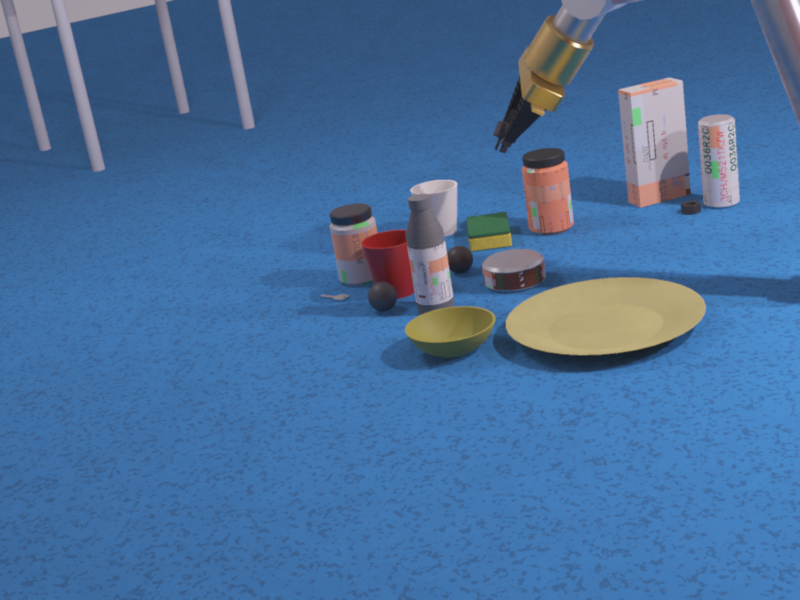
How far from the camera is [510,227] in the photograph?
1.965 m

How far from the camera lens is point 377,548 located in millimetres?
1145

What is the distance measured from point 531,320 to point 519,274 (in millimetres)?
133

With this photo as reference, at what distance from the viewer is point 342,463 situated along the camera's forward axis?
1.310 m

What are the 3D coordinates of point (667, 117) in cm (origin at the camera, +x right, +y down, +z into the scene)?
(41.0, -27.9, 192.5)

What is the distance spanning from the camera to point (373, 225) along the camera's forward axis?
1801 millimetres

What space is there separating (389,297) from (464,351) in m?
0.212

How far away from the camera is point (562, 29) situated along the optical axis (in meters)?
1.659

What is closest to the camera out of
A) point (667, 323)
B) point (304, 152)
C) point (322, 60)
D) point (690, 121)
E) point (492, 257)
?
point (667, 323)

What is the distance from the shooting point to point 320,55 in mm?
3814

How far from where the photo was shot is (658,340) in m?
1.441

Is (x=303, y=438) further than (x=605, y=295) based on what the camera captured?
No

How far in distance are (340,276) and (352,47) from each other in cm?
216.2

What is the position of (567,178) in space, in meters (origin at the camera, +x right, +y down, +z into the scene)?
(0.252, -0.182, 1.883)

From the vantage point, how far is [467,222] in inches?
76.18

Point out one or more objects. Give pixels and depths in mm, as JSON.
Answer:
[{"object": "bowl", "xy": [451, 329], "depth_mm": 1580}, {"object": "can", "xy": [718, 161], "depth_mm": 1861}]

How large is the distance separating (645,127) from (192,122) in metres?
1.521

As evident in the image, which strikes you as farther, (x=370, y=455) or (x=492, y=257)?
(x=492, y=257)
